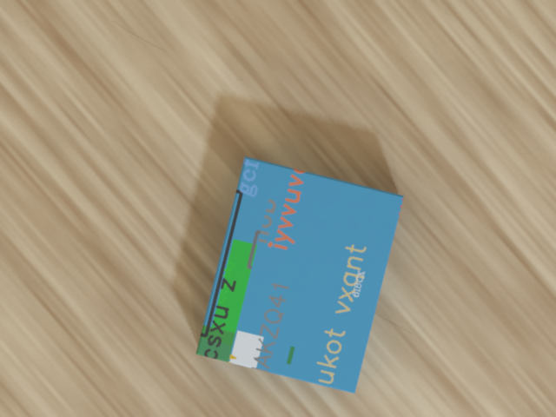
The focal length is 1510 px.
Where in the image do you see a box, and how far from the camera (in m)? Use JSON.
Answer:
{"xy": [300, 274], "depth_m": 0.640}

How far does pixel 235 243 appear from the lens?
2.098 ft

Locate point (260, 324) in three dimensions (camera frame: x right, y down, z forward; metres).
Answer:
(-0.008, 0.049, 0.640)

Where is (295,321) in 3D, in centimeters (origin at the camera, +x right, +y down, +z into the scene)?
(0.8, 4.8, 64.0)

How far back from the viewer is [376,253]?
25.17 inches

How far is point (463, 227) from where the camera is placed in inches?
26.20

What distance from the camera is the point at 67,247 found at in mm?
666

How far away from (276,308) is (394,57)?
0.123 m

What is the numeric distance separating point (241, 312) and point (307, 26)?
13.0 cm

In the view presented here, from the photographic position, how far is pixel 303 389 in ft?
2.186

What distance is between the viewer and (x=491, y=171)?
0.665 meters

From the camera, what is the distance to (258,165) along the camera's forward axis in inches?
25.16

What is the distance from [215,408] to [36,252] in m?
0.105

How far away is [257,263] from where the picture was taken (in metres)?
0.639
